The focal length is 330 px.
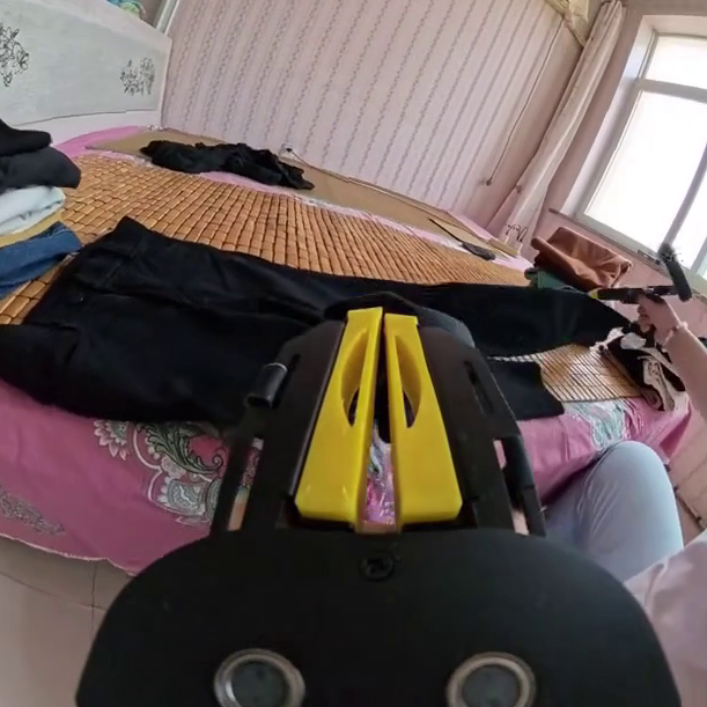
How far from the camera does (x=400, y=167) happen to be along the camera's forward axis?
252.3 cm

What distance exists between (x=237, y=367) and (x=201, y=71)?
268.2cm

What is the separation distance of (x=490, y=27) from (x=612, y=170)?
69.72 inches

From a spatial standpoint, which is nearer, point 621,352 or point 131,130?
point 621,352

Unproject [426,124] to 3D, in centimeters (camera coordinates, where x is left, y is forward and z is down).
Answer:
(-59.2, 228.6, -194.8)

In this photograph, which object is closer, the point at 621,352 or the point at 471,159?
the point at 621,352

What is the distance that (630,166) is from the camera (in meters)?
1.925

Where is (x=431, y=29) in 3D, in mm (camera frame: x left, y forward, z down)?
(-557, 1728, -2595)

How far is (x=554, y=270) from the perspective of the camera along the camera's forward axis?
105.3cm

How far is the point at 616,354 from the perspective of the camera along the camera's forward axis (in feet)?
3.142

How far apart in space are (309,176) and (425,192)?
133.2 centimetres

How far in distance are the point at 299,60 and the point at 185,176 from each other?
1666mm

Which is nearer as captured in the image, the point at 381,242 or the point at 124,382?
the point at 124,382

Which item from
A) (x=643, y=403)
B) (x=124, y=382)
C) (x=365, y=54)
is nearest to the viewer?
(x=124, y=382)

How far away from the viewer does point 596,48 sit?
159.7 cm

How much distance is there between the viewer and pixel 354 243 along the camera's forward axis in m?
1.072

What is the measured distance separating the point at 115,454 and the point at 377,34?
2964 mm

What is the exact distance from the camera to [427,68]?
196.1 cm

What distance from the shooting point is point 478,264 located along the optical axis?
4.786ft

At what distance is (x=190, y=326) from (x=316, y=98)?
251.8 centimetres

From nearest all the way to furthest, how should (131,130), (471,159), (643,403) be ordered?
(643,403), (131,130), (471,159)

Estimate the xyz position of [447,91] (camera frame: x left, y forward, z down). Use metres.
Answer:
(-0.754, 2.102, -2.203)

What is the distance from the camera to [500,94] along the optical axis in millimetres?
2128
